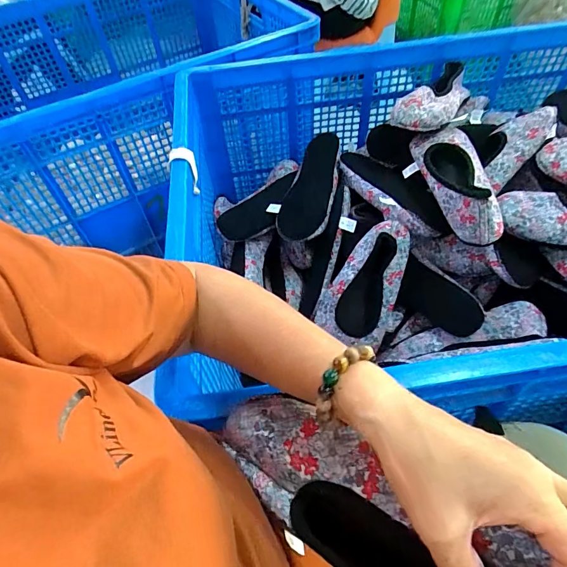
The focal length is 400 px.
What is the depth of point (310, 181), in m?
0.752
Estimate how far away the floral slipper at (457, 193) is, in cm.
61.8
